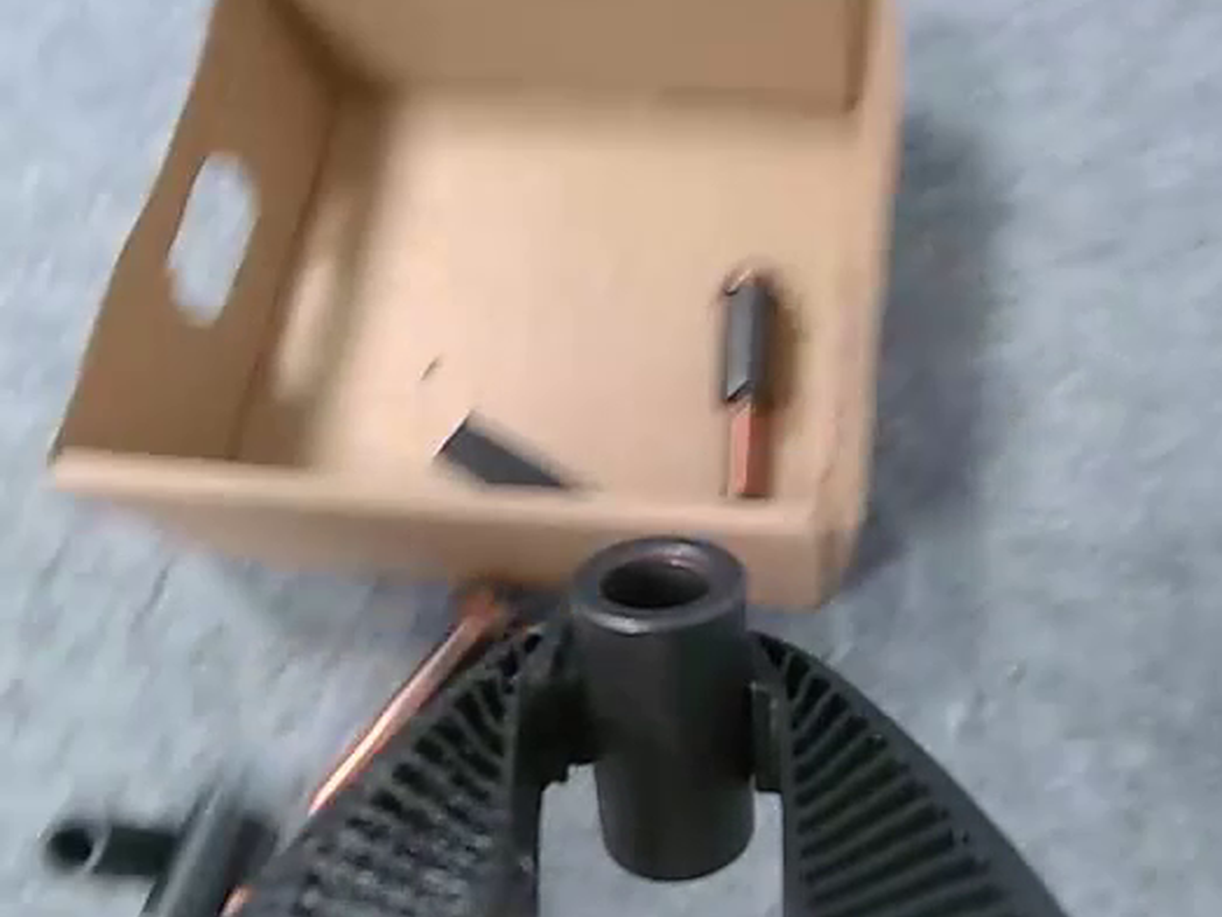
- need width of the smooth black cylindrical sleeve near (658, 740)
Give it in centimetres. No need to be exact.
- 2 centimetres
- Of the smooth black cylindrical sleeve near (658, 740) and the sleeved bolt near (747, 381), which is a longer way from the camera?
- the sleeved bolt
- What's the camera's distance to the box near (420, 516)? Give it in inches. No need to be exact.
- 9 inches
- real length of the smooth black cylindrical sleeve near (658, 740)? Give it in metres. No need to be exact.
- 0.04 metres
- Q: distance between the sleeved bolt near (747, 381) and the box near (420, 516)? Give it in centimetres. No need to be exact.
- 10 centimetres
